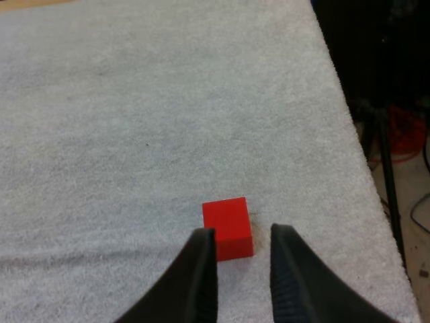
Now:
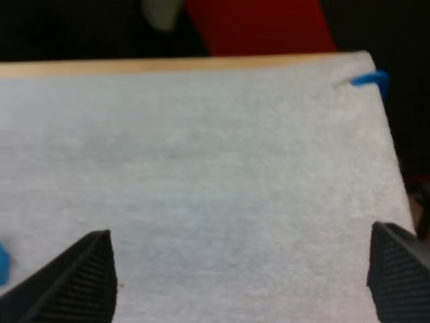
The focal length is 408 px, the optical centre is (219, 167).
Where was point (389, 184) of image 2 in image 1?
[321, 69]
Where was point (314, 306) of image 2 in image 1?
[255, 183]
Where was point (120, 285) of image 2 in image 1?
[56, 196]
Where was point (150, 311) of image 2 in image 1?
[91, 214]
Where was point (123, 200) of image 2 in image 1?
[52, 120]
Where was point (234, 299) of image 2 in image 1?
[176, 190]
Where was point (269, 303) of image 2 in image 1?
[211, 188]
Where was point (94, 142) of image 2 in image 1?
[15, 72]
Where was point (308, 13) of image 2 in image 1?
out of view
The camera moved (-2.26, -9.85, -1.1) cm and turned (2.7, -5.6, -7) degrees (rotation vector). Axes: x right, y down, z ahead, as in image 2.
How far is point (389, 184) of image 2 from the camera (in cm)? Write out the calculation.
Match in image 1: (321, 69)
Lens distortion: small
Corrected for the turn = (321, 69) rotated by (-2.7, 5.6, 7) degrees = (374, 102)
Shift in y = 102 - 184 = -82 px
Pixels from centre = 102 - 167 = -65 px
Depth = (focal length * move down - pixels from centre * move ahead) / shift = (408 * (-9.85) - (-65) * (-1.1)) / (-82) = (-4018.8 - 71.5) / (-82) = -4090.3 / (-82) = 49.9 cm
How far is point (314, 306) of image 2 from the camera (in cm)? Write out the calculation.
Match in image 1: (255, 183)
Lens distortion: small
Corrected for the turn = (255, 183) rotated by (-2.7, 5.6, 7) degrees = (292, 209)
Shift in y = 209 - 306 = -97 px
Pixels from centre = 209 - 167 = 42 px
Depth = (focal length * move down - pixels from centre * move ahead) / shift = (408 * (-9.85) - 42 * (-1.1)) / (-97) = (-4018.8 - (-46.2)) / (-97) = -3972.6 / (-97) = 41.0 cm
